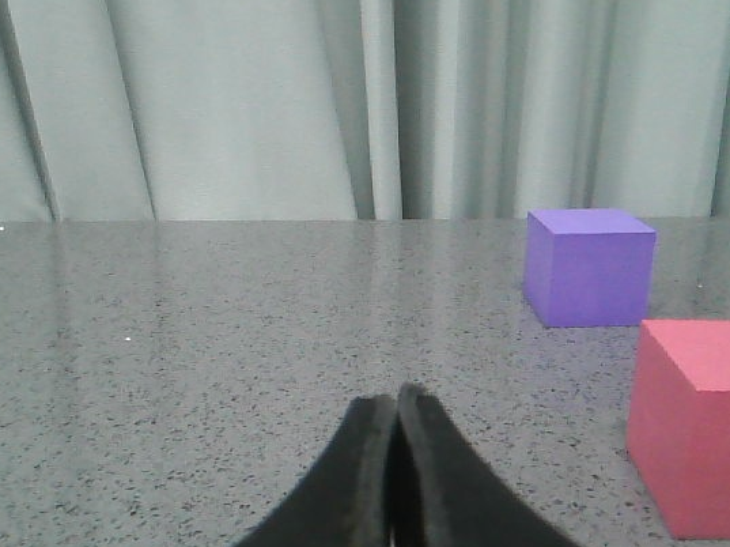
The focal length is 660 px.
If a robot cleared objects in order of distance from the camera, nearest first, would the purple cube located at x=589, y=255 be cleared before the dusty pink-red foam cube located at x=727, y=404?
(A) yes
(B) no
(B) no
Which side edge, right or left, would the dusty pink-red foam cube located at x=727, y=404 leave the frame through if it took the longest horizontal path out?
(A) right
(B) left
(B) left
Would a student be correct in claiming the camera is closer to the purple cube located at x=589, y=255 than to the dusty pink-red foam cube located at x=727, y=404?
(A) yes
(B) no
(B) no
